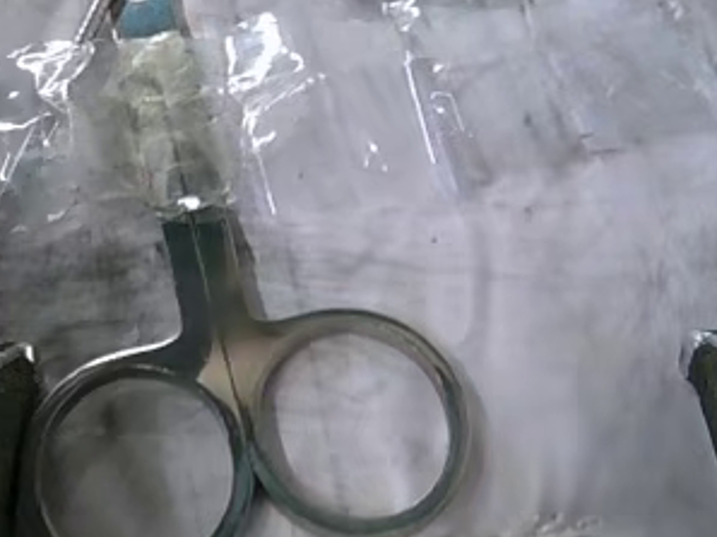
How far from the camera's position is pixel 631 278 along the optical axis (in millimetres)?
111

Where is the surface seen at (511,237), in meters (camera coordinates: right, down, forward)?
(0.018, -0.004, 0.113)

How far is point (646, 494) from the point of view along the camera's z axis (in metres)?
0.096

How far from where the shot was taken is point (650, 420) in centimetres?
10.0

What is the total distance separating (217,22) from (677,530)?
0.089 metres

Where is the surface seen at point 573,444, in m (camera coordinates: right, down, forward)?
(0.022, 0.018, 0.098)

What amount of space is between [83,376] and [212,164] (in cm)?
3.3

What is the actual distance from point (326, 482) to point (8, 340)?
38 millimetres

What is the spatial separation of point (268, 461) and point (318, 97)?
0.169ft

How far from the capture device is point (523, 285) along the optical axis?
10.9 cm

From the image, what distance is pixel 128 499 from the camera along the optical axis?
0.092 m

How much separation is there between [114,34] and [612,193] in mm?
70

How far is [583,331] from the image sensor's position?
10.6 cm

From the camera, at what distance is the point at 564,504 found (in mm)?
95

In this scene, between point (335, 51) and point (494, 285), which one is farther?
point (335, 51)

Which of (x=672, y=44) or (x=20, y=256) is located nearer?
(x=20, y=256)

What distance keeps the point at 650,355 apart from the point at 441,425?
0.025 meters

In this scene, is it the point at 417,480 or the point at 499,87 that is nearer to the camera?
the point at 417,480

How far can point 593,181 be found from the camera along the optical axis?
118 millimetres

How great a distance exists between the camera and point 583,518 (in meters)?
0.094

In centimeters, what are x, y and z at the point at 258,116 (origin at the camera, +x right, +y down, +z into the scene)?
(-1.3, -2.0, 12.2)
